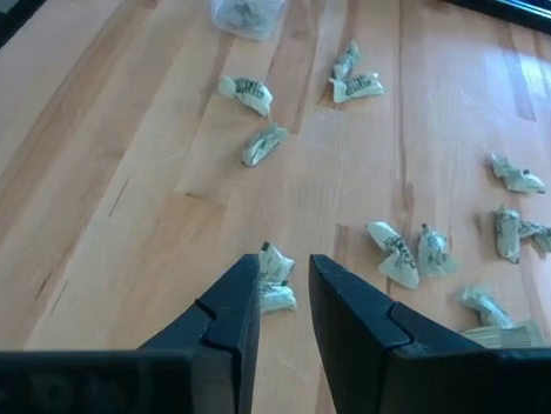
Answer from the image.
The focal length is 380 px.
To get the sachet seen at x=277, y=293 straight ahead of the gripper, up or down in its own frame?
Down
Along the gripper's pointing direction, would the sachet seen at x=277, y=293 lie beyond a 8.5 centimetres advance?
Yes
